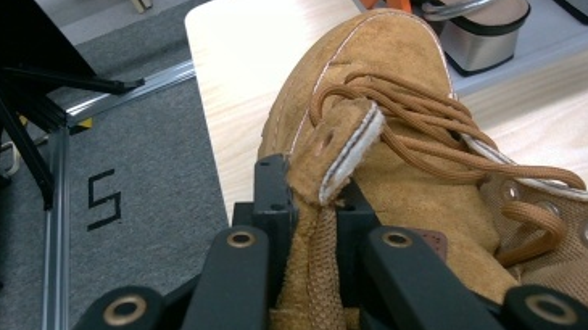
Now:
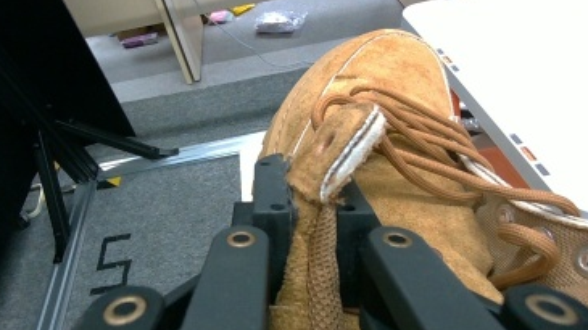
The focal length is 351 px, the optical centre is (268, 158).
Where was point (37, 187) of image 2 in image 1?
[9, 145]
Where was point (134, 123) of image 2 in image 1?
[92, 62]
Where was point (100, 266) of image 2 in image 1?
[91, 204]
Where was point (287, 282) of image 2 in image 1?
moved
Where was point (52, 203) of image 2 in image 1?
[28, 157]
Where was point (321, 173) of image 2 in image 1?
moved
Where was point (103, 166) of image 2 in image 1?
[71, 111]
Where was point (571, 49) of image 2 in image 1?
out of view
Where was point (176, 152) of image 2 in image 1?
[142, 82]
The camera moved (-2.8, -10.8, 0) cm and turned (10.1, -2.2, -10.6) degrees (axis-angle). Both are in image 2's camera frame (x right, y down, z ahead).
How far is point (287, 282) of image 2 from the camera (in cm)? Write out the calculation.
Same point in image 1: it moved, so can't triangulate
Estimated depth ≈ 7.9 cm
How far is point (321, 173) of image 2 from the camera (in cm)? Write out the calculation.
Same point in image 1: it moved, so can't triangulate
Estimated depth ≈ 9.1 cm
